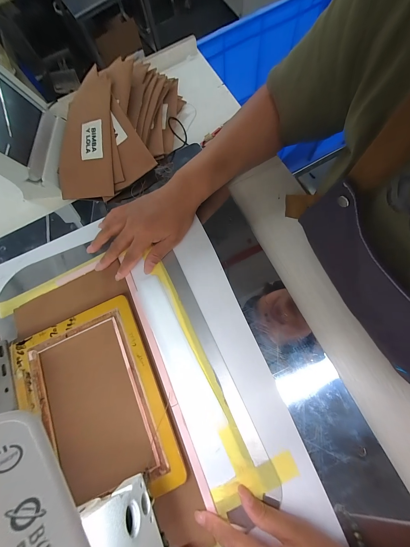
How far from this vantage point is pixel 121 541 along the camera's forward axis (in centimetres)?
13.4

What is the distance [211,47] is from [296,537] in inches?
36.57

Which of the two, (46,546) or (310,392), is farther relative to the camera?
(310,392)

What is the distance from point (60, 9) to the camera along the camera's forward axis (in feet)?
5.015

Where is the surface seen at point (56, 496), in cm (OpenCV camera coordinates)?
(-6.2, 9.3, 8.8)

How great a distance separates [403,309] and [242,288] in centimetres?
45.5

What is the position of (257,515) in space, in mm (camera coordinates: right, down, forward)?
(53, 246, 213)

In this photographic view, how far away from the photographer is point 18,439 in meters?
0.095

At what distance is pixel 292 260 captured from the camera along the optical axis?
0.978ft

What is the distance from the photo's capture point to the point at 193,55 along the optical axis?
46.6 centimetres

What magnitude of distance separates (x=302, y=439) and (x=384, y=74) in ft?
1.173

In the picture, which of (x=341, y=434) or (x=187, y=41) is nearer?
(x=341, y=434)

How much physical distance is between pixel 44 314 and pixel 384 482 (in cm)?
47.3

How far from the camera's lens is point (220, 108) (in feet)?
1.402

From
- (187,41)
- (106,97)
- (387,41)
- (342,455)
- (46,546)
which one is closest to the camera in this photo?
(46,546)

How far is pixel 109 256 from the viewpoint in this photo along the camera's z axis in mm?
310

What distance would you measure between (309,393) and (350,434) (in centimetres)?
5.4

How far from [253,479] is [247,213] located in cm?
35.2

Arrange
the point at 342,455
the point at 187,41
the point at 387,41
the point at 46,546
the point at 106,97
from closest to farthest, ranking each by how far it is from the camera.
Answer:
1. the point at 46,546
2. the point at 387,41
3. the point at 342,455
4. the point at 106,97
5. the point at 187,41

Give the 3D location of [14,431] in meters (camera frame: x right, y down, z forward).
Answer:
(-0.088, 0.073, 0.097)

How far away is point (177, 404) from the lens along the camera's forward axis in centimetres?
26.4

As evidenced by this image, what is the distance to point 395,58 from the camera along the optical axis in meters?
0.158

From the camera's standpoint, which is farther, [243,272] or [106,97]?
[243,272]
